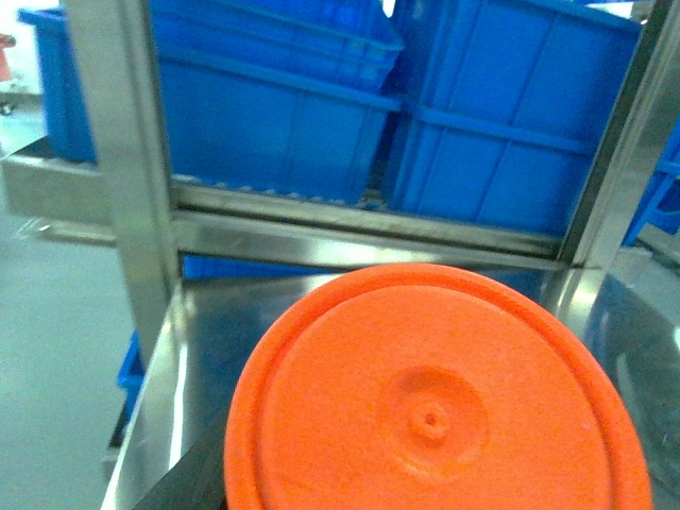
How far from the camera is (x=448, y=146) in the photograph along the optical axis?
60.7 centimetres

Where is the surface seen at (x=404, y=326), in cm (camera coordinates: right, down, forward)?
(0.9, 1.0, 6.9)

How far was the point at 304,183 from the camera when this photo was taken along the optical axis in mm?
659

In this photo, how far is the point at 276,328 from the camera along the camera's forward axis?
69mm

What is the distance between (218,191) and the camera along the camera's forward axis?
55.9cm

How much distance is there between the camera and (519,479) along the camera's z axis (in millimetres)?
65

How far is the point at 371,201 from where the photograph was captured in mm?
705

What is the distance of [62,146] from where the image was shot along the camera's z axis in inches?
21.88

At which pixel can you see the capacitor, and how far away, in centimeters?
(436,404), 7.1 centimeters

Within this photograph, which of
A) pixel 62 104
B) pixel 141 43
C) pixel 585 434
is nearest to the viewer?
pixel 585 434

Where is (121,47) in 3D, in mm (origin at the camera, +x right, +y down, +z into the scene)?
(-214, -207, 406)

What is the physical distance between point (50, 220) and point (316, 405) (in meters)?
0.610

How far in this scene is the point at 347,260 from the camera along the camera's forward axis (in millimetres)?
595

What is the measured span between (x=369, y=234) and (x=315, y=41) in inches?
10.54

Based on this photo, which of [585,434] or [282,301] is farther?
[282,301]

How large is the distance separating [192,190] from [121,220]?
0.317ft

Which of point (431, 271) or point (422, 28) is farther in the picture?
point (422, 28)

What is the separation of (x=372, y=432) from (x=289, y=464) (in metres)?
0.014
